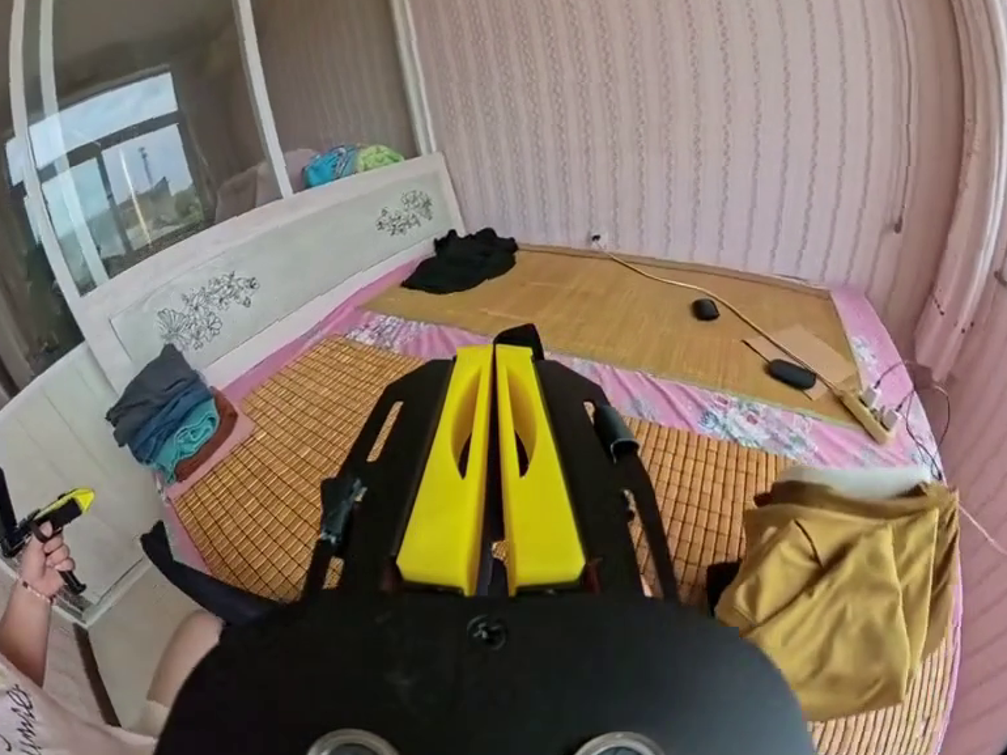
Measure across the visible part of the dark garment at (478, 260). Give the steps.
Actual size: about 45.1 cm
Edge pixels: (419, 263), (514, 259)
Apparent size = sqrt((514 - 419)^2 + (263 - 259)^2) = 95 px
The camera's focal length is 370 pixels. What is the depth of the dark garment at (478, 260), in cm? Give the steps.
Depth = focal length * actual size / apparent size = 370 * 45.1 / 95 = 175.7 cm
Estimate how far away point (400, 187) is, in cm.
171.4
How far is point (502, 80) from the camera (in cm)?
157.3
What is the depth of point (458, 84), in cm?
168.9
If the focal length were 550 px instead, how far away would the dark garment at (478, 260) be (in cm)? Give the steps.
Depth = focal length * actual size / apparent size = 550 * 45.1 / 95 = 261.1 cm
